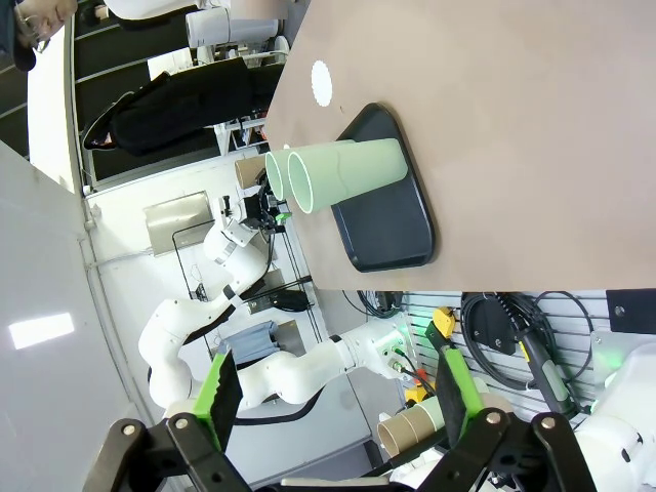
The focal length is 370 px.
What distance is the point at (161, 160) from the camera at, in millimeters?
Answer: approximately 4031 millimeters
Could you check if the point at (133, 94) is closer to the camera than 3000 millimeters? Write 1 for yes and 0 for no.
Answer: 1
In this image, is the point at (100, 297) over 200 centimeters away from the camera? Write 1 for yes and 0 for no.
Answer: 1
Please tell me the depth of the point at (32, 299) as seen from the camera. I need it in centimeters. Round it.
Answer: approximately 205 centimeters
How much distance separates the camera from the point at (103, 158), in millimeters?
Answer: approximately 3767 millimeters
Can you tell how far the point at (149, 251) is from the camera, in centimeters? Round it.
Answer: approximately 382 centimeters
